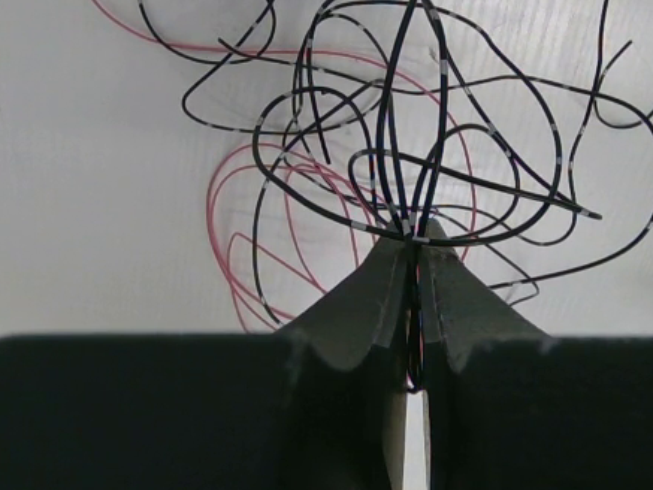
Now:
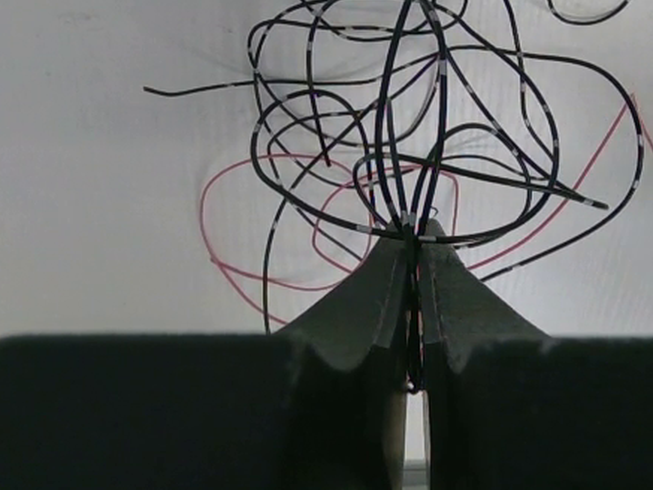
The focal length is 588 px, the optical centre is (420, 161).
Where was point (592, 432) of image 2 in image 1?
on the gripper
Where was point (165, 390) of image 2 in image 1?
on the gripper
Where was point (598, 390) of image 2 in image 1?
on the gripper
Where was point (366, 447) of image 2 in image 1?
on the gripper
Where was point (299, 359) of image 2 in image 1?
on the gripper
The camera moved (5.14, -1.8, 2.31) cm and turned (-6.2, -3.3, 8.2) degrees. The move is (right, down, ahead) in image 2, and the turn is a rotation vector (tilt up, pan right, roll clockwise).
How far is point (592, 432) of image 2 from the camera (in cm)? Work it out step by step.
Match in image 1: it moves with the camera, so can't triangulate
Depth ≈ 3.0 cm
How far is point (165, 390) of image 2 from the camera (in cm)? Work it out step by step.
Match in image 1: it moves with the camera, so can't triangulate
Depth ≈ 3.2 cm
